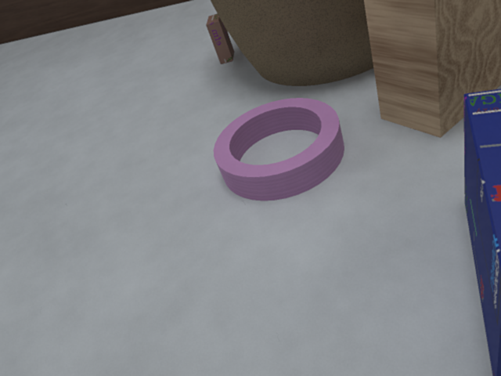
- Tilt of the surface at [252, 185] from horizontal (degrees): 90
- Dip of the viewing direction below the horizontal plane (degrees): 38
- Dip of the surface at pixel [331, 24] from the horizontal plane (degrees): 80
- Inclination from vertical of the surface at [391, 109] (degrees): 0
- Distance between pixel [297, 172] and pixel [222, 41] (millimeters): 276
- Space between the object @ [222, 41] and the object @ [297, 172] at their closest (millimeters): 172
